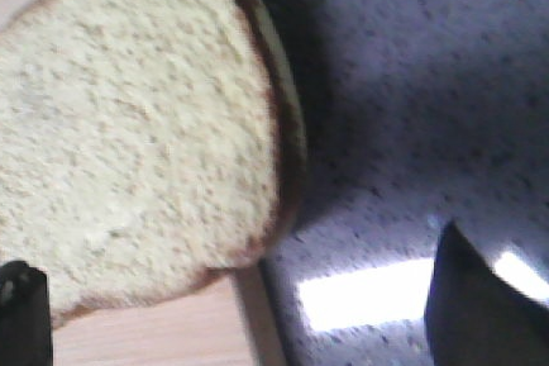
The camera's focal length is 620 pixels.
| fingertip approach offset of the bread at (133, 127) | 89 mm. |
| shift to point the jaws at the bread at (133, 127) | 32 mm left; 2 mm up. |
